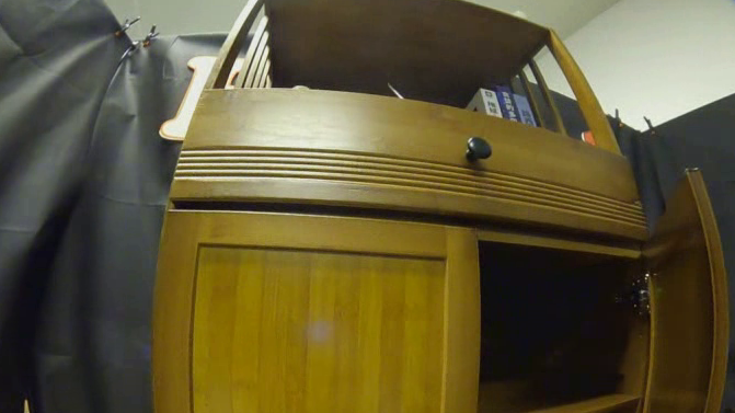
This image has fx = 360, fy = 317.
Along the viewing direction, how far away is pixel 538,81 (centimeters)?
Around 63.0 cm.
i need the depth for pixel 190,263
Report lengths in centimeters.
Close to 23.4 cm.
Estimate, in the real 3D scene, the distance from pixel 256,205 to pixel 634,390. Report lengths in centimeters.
My estimate is 50.2 cm.
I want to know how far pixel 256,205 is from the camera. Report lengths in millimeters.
About 272 mm from the camera.
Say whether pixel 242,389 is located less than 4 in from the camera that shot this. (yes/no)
No
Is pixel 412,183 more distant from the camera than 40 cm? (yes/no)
No
